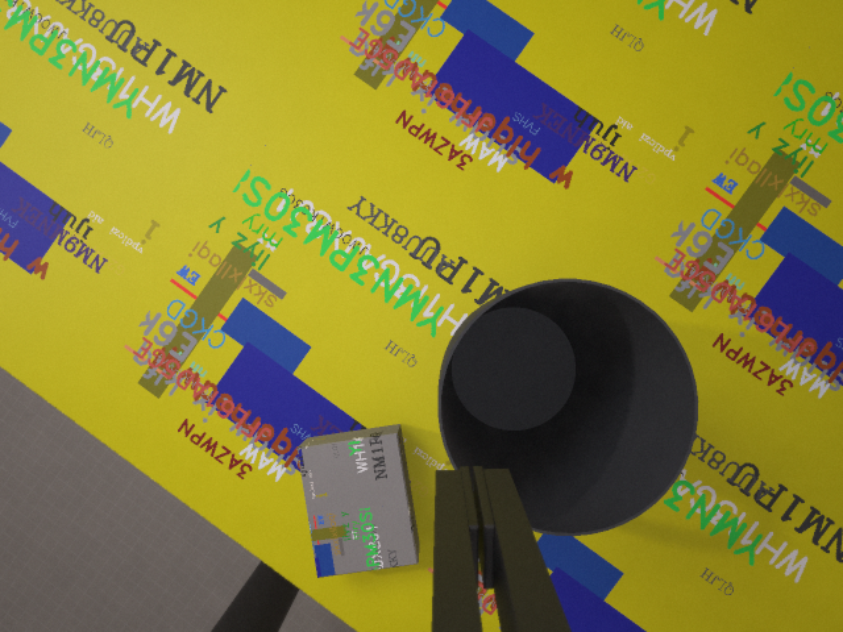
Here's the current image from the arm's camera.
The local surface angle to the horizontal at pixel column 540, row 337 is 0 degrees.
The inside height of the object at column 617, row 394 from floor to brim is 105 mm.
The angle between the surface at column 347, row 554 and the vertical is 90 degrees.
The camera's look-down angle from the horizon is 88 degrees.
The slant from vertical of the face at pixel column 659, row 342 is 0 degrees.
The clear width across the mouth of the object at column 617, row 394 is 85 mm.
